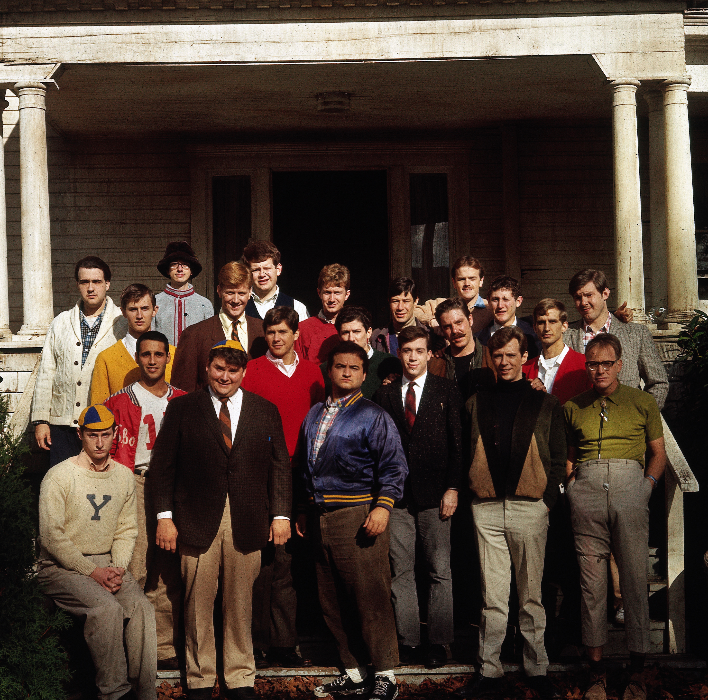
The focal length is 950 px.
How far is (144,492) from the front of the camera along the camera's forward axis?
558cm

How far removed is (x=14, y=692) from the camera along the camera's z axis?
4.27 meters

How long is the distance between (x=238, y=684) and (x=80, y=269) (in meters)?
2.88

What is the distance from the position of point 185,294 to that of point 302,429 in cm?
173

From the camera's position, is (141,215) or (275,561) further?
(141,215)

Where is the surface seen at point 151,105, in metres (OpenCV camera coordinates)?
(-2.04, -2.47, 9.72)

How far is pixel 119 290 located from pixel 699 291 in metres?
6.56

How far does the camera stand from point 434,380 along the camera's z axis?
556cm

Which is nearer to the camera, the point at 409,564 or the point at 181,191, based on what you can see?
the point at 409,564

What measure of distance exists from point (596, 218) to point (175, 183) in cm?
475

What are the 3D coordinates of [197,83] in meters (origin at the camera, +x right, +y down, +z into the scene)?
(-1.49, -2.52, 9.13)

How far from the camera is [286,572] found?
5.48 metres

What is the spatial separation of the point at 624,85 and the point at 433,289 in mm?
3286

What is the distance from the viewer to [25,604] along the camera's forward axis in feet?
14.4

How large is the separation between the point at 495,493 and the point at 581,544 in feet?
1.86

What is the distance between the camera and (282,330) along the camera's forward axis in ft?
18.6

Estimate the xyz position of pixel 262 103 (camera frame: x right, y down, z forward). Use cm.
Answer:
(-93, -251, 978)

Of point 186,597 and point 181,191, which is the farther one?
point 181,191

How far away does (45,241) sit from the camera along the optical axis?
839cm

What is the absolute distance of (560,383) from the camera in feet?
19.2

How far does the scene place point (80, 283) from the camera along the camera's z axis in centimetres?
636
